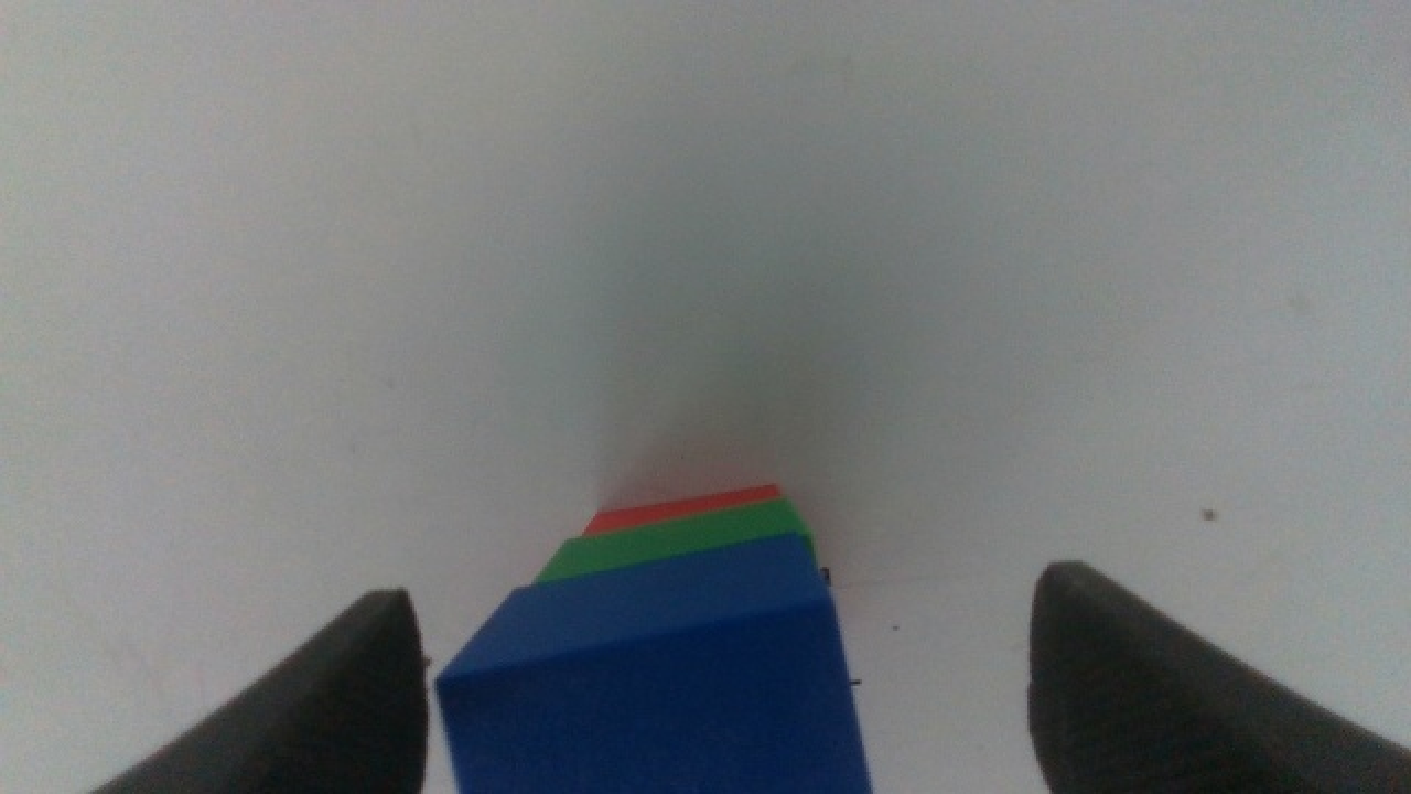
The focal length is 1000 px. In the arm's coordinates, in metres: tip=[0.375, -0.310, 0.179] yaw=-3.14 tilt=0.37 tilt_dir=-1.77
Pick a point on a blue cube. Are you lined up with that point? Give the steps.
Blue cube: pixel (651, 684)
Spot straight below the gripper: (686, 520)
Error right in the image ≈ -0.010 m
Error up in the image ≈ -0.015 m
Image right, in the arm's axes = (cos(yaw), sin(yaw)) = (cos(-3.14), sin(-3.14)) = (-1.000, -0.002)
Image up, in the arm's axes = (-sin(yaw), cos(yaw)) = (0.002, -1.000)
Move = error right × image right + error up × image up = -0.010 × (-1.000, -0.002) + (-0.015) × (0.002, -1.000) = (0.010, 0.015) m
Goal = tip + move = (0.375, -0.310) + (0.010, 0.015) = (0.385, -0.295) m
Length of the move = √(0.010² + 0.015²) = 0.018 m
Lined up (within 0.02 m)? 0.018 < 0.02, so yes
